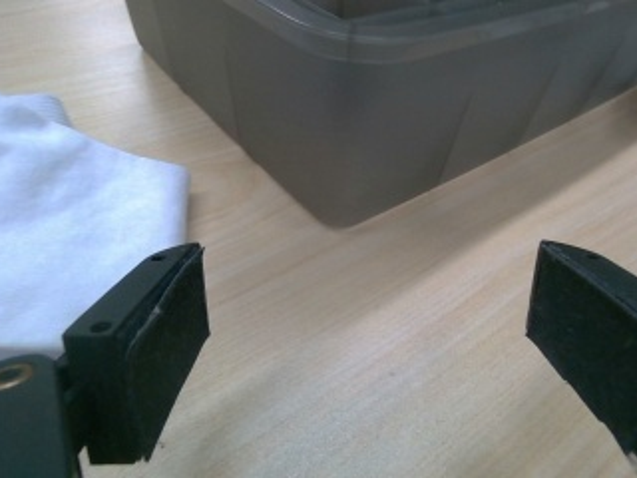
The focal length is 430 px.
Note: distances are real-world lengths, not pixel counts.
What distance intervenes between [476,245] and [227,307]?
0.099m

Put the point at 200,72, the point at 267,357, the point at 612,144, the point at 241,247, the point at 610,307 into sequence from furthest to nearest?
the point at 612,144 → the point at 200,72 → the point at 241,247 → the point at 267,357 → the point at 610,307

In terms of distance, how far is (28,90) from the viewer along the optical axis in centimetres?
23.0

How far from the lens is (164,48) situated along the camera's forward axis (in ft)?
0.759

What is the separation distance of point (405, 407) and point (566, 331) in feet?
0.187

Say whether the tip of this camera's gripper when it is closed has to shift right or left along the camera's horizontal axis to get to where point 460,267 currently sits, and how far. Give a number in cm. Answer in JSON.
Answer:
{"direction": "right", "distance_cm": 4.2}

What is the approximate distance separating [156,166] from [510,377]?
0.144 meters

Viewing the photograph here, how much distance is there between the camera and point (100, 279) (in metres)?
0.131

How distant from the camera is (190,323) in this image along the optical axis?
8.6 centimetres

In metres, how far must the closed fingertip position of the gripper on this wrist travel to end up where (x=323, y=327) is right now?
0.037

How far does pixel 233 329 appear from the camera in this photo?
0.139 metres

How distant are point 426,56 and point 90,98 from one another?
18.8 centimetres

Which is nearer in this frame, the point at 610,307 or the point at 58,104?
the point at 610,307

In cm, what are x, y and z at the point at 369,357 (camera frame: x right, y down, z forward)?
(1.6, 3.7, 13.6)

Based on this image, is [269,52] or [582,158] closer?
[269,52]

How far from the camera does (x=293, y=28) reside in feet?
0.376

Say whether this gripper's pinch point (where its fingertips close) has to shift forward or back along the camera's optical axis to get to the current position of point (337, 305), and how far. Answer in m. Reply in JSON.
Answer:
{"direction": "forward", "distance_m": 0.035}

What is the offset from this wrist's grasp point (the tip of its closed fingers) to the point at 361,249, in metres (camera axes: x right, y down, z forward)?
(0.005, -0.003, 0.053)

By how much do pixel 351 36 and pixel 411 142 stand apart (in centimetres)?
5.6

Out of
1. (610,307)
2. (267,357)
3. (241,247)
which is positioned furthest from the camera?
(241,247)

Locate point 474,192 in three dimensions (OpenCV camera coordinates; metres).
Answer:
(0.071, -0.021, 0.195)

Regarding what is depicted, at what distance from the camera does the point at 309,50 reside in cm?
11.3

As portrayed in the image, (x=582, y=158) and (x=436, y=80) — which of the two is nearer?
(x=436, y=80)

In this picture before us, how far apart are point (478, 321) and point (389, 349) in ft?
0.113

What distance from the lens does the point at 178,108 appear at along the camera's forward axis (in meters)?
0.225

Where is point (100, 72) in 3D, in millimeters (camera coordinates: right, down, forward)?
(-124, -94, 246)

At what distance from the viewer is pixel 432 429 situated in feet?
0.398
